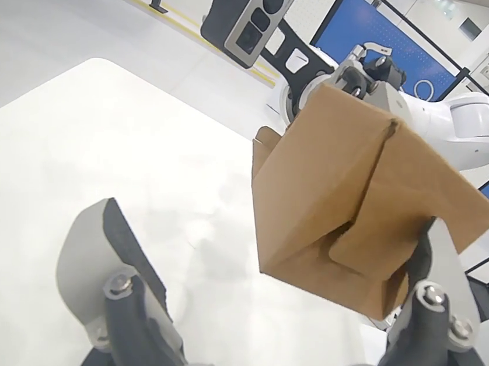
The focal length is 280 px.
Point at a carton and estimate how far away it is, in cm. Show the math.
Position in the image: (358, 197)
Edges: (282, 281), (417, 135)
Size in pixels = √((417 - 282)² + (281 - 135)²) = 199 px
True size ≈ 8.0 cm
Distance from the camera = focal length · true size / size in pixels = 280 · 8.0 / 199 = 11.3 cm
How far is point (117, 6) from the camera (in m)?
2.162
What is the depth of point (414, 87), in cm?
281.8
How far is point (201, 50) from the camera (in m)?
2.491
